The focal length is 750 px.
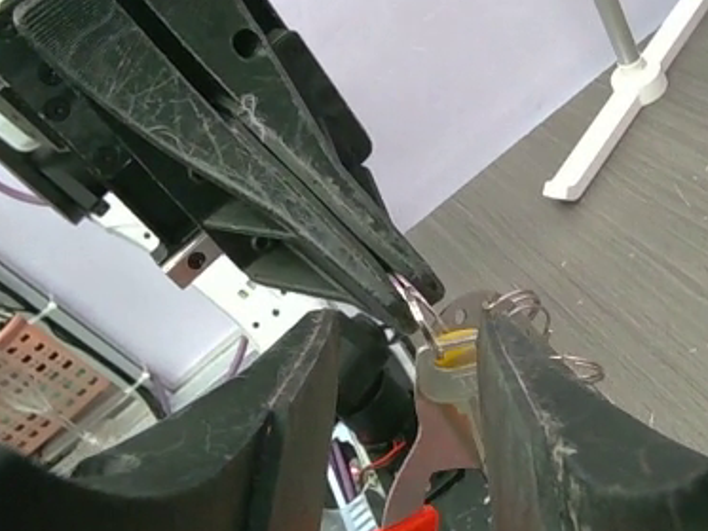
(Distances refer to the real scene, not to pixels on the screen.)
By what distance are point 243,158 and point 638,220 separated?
58.6cm

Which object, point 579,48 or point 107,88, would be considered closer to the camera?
point 107,88

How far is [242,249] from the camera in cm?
23.1

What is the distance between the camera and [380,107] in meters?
0.887

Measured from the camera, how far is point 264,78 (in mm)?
190

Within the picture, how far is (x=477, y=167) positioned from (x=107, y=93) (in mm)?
812

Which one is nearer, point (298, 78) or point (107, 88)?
point (107, 88)

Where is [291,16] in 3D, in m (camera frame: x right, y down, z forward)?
(-0.067, -0.272, 0.811)

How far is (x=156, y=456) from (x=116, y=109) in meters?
0.127

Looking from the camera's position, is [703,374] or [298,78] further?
[703,374]

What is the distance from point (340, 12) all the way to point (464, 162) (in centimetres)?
25.1

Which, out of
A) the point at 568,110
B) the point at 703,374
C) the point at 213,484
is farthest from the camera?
the point at 568,110

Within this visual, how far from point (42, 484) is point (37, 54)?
17.8 cm

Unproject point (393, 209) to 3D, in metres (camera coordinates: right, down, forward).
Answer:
(0.053, -0.073, 0.963)

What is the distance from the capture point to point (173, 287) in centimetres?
91.3

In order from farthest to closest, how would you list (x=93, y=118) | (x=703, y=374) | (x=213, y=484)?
(x=703, y=374) → (x=93, y=118) → (x=213, y=484)

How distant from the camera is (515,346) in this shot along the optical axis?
11.8 cm

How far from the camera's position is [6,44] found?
18.9cm

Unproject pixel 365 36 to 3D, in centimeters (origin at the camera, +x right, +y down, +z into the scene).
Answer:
(1.4, -26.1, 84.2)

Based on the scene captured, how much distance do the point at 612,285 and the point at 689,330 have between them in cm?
9.3

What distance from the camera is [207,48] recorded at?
0.188 metres

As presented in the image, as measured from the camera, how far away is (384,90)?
878mm

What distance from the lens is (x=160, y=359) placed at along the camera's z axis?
954 mm
